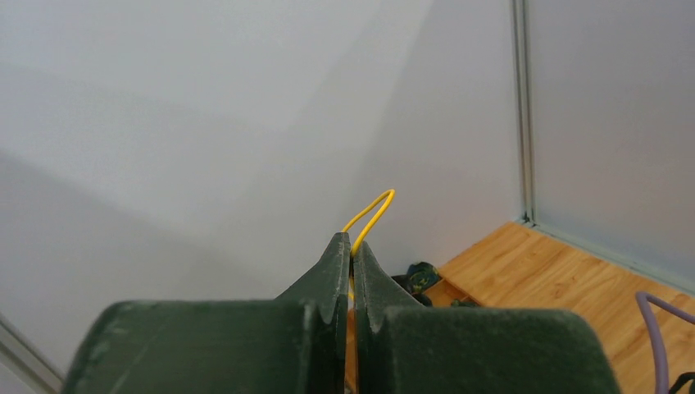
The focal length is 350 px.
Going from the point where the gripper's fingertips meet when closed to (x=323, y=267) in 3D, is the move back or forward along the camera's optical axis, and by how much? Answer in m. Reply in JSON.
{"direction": "back", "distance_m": 0.042}

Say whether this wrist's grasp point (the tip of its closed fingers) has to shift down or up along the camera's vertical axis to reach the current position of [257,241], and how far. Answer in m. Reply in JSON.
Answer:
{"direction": "down", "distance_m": 0.066}

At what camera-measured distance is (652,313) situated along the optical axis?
0.72 metres

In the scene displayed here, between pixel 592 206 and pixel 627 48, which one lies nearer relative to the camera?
pixel 627 48

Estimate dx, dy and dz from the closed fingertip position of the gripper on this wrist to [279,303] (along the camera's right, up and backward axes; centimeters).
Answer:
(-0.7, 0.8, 11.4)

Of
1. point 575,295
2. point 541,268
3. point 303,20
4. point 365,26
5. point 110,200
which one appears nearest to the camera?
point 110,200

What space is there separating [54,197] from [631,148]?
1128 mm

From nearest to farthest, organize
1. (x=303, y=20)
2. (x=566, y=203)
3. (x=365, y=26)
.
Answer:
(x=303, y=20) < (x=365, y=26) < (x=566, y=203)

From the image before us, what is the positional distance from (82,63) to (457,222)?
0.89 meters

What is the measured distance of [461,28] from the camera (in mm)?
805

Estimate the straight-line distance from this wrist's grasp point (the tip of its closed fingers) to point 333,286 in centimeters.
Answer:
5.7

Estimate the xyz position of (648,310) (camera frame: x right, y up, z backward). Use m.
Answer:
(0.607, -0.226, -0.720)

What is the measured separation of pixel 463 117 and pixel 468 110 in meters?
0.02

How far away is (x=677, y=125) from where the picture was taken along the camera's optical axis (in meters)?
0.70

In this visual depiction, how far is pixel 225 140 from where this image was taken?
0.64 metres

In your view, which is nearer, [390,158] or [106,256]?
[106,256]

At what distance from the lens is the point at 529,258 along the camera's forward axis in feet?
3.15

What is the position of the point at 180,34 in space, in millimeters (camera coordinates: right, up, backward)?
(-275, 263, -557)

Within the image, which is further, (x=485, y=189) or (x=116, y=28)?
(x=485, y=189)

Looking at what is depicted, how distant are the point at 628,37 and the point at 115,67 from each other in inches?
37.08

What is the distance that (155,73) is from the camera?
21.95 inches

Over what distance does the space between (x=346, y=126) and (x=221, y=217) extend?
0.31 meters

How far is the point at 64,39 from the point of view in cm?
49.4

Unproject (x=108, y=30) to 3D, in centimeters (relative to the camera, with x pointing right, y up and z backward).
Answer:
(-36.0, 24.9, -51.3)

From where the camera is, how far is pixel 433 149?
0.88 meters

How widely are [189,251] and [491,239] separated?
830mm

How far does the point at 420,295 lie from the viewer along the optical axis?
0.87 metres
